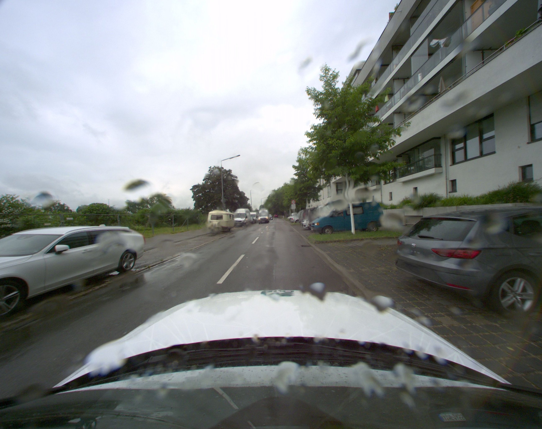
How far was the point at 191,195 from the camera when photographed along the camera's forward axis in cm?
6130

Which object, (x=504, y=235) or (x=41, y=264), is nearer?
(x=504, y=235)

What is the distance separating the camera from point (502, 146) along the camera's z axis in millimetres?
11052

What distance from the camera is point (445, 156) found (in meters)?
14.8

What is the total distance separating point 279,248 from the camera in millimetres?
8848

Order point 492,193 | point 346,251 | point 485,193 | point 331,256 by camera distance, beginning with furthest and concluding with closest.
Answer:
point 485,193, point 492,193, point 346,251, point 331,256

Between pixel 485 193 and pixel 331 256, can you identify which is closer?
pixel 331 256

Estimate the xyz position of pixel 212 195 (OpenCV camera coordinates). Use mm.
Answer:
(-18724, -5350, 60510)

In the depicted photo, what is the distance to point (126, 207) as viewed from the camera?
5867cm

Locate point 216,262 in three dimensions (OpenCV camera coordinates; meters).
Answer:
(-1.98, 1.64, 6.91)

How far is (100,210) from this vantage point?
21.7m

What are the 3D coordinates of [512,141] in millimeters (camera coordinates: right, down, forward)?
(12401, -3697, 10592)

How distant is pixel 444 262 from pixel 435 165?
1660 centimetres

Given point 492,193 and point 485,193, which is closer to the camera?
point 492,193

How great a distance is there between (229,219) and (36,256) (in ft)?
54.1

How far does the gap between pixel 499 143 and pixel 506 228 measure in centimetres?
1290

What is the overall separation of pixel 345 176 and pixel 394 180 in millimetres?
12862

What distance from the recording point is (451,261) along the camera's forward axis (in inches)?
115

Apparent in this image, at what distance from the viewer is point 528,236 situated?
2842 mm

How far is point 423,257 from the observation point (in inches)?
129

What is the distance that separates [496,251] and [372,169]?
26.0 ft

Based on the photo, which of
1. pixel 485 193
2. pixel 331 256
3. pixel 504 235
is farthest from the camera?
pixel 485 193

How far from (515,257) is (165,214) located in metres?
37.5
